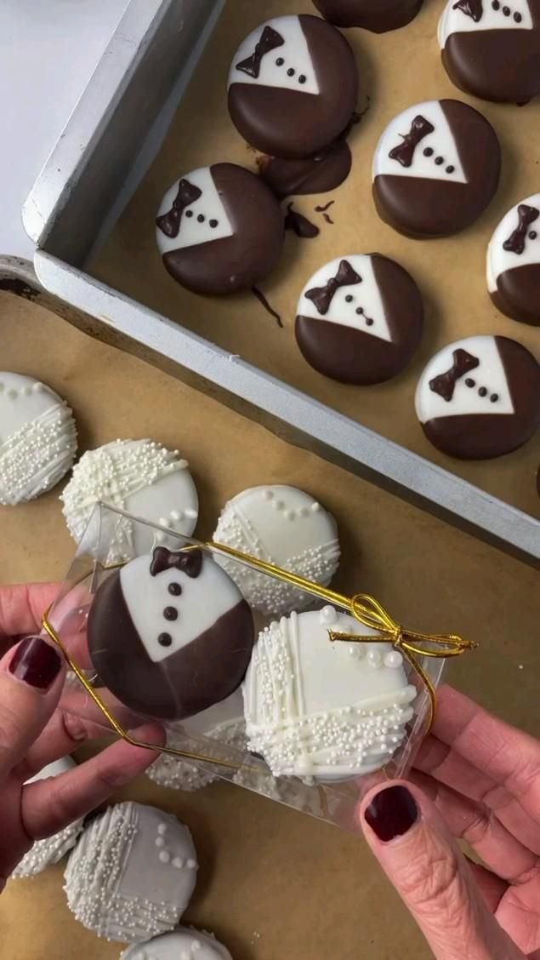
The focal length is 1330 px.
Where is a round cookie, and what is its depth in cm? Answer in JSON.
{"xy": [171, 634], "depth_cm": 38.0}
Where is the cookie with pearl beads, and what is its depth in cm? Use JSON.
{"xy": [324, 698], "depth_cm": 37.8}
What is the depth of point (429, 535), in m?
0.497
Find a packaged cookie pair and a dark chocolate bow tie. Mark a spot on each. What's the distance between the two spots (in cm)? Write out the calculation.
Packaged cookie pair: pixel (250, 664), depth ~ 38.8 cm
Dark chocolate bow tie: pixel (179, 208), depth ~ 50.0 cm
Difference in the image plane ~ 15.8 cm
Depth difference = 50.0 - 38.8 = 11.2 cm
Total distance = sqrt(difference in the image plane**2 + depth difference**2) = sqrt(15.8**2 + 11.2**2) = 19.4 cm
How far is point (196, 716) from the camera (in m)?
0.397
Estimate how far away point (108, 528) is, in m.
0.411
